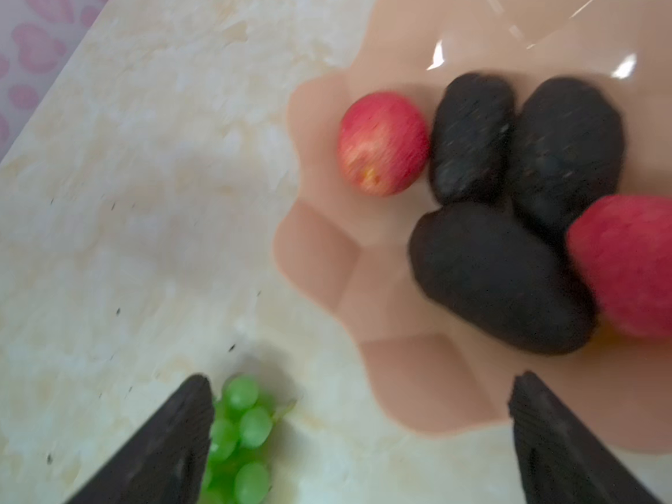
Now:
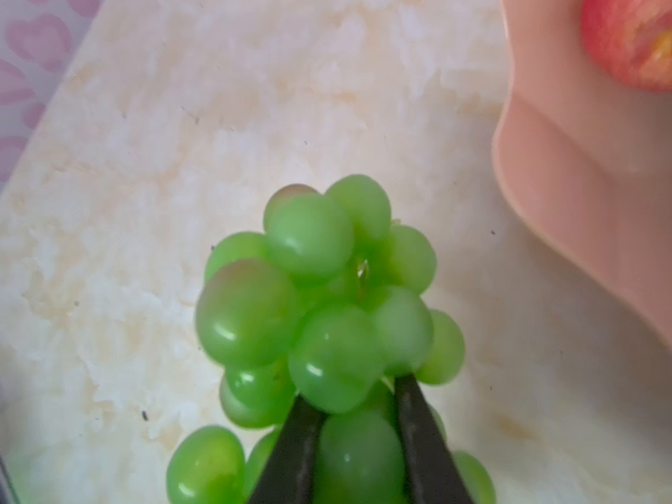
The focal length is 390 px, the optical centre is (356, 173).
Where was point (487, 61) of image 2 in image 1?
hidden
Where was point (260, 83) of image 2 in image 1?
[165, 177]
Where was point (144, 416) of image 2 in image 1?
[49, 460]
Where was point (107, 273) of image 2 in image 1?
[25, 339]
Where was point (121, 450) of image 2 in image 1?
[26, 493]
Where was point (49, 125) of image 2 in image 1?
out of view
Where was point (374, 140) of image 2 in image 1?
[242, 221]
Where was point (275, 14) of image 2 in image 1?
[180, 123]
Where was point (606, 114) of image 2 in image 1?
[362, 208]
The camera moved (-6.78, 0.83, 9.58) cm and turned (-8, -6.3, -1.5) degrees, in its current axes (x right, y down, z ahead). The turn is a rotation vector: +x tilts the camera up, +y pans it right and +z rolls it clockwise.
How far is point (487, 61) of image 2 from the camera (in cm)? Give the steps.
In image 1: hidden, so can't triangulate
Depth by eye ≈ 21.1 cm
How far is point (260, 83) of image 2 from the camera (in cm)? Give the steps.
In image 1: (165, 177)
Lens distortion: small
With the camera's turn undone = (165, 177) rotated by (8, 6.3, 1.5) degrees = (215, 119)
Disparity in x = 215 − 260 = -45 px
Pixels from centre = 215 − 356 = -141 px
Depth = (focal length × move right − pixels from centre × move ahead) ÷ disparity = (390 × (-6.78) − (-141) × 9.58) ÷ (-45) = (-2644.2 − (-1350.78)) ÷ (-45) = -1293.42 ÷ (-45) = 28.7 cm
